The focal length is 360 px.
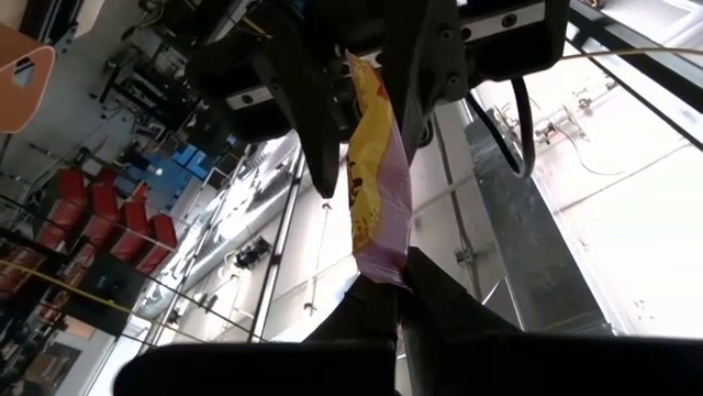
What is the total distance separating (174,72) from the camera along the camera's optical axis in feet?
13.949

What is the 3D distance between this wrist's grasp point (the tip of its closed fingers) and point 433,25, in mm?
104

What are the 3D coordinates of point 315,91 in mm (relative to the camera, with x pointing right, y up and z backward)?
(-17, 47, -154)

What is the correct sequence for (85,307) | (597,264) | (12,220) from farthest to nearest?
(12,220), (85,307), (597,264)

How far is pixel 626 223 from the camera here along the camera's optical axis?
2.078 m

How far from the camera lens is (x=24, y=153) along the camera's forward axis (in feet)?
10.609

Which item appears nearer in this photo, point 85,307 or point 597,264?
point 597,264

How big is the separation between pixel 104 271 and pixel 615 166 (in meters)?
3.690

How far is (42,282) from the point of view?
2.407 meters

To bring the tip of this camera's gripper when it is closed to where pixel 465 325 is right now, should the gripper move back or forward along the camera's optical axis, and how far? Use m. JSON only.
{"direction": "back", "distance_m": 0.049}

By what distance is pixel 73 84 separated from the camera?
3244 millimetres

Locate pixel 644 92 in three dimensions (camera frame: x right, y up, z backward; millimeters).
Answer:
(1235, 456, -1502)

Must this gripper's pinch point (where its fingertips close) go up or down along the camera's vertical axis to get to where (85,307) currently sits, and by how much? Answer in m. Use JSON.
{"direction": "down", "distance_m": 0.744}

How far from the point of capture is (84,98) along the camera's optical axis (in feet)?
11.833

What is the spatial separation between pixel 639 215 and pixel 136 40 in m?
4.783

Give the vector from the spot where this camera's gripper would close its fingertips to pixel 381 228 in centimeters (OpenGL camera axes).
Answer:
(-0.4, 1.1, 2.0)

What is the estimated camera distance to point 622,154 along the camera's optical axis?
7.449ft

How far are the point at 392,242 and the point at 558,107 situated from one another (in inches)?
126.80

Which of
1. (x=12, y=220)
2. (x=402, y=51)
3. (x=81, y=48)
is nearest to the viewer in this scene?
(x=402, y=51)

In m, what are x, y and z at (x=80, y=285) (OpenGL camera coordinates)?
(-1.990, -0.620, -2.557)

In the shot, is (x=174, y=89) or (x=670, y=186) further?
(x=174, y=89)

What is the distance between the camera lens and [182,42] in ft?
13.942

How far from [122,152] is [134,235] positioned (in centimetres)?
117.7

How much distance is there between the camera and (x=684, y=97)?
1.337 m

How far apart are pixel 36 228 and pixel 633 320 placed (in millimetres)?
4443

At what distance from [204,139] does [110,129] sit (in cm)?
99.7

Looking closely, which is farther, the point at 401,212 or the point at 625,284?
the point at 625,284
